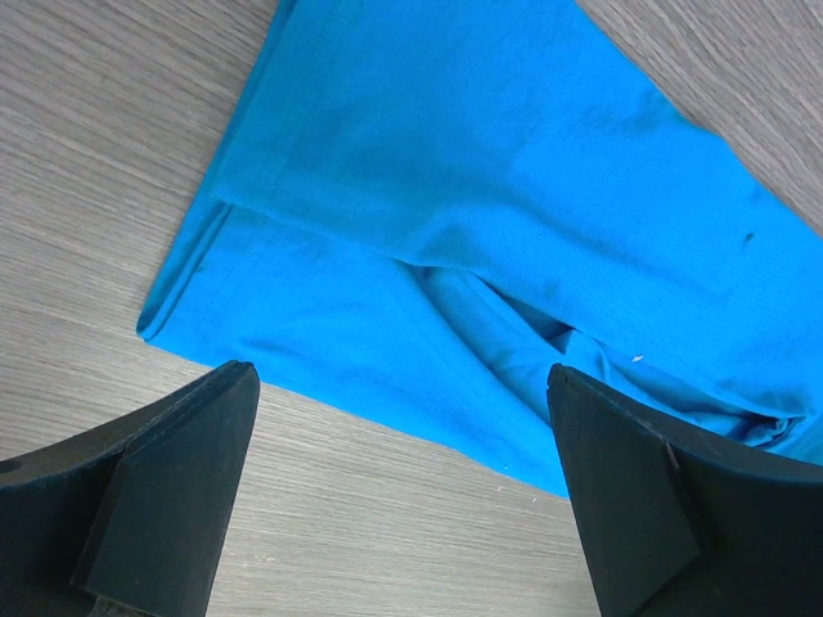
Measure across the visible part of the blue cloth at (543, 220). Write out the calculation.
Actual size ≈ 20.7 cm
Opposite edges: (459, 449), (610, 42)
Size in pixels = sqrt((610 - 459)^2 + (449 - 42)^2) = 434 px
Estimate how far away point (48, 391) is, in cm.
20.7
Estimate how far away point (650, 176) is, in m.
0.231
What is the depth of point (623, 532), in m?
0.098
